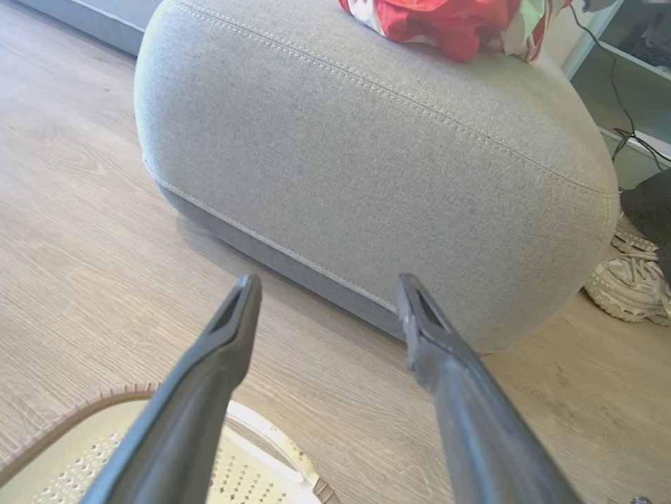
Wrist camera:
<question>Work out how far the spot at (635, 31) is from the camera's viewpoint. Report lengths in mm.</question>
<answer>~1104 millimeters</answer>
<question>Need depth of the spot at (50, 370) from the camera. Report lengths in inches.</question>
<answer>~15.0 inches</answer>
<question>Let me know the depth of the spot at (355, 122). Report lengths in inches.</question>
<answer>~12.5 inches</answer>
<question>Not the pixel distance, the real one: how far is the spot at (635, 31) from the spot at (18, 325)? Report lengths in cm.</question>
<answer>~181.0 centimeters</answer>
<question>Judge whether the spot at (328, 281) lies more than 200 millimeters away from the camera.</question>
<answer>yes</answer>
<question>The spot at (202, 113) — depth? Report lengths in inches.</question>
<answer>~14.5 inches</answer>
